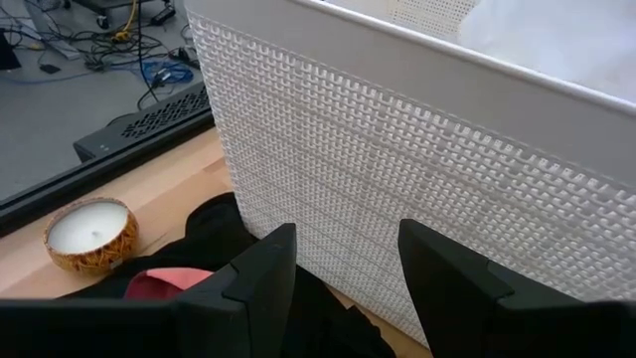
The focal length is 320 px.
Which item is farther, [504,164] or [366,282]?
[366,282]

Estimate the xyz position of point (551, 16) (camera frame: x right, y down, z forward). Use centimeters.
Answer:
(22.4, -16.2, 31.0)

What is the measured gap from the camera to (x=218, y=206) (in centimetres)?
32.1

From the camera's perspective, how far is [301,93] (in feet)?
0.528

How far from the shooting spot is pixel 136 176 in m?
0.351

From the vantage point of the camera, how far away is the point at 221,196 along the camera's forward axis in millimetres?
328

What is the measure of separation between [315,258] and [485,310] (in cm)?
21.3

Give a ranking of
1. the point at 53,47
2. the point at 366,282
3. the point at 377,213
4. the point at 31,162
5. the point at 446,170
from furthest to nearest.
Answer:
the point at 53,47
the point at 31,162
the point at 366,282
the point at 377,213
the point at 446,170

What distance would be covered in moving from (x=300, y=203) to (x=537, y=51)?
291 millimetres

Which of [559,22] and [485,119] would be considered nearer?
[485,119]

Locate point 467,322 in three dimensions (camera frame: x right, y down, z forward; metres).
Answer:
(0.031, 0.029, 0.067)

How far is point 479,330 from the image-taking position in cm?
6.3

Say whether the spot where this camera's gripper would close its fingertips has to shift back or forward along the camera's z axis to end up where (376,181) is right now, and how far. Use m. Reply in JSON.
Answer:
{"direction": "forward", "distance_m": 0.061}

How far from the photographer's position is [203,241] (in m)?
0.285

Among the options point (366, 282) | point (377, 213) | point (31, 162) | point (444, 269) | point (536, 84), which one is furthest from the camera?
point (31, 162)

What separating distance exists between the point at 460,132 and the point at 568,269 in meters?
0.078

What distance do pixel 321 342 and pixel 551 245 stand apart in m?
0.173

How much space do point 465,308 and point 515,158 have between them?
7.8 centimetres

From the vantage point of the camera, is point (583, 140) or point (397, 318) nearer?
point (583, 140)

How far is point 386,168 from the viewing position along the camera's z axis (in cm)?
16.1

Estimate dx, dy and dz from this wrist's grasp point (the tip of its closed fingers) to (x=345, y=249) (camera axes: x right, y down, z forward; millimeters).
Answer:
(8, 29, 122)

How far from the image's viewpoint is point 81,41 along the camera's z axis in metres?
2.152

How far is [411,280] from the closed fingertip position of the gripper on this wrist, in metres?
0.025

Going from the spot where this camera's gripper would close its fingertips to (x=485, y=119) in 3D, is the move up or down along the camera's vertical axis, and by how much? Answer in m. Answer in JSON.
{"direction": "up", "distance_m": 0.042}

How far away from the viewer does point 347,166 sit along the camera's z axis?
0.176m

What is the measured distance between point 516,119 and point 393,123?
0.156 feet

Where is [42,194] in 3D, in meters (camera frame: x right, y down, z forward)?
(-0.261, 0.011, 0.298)
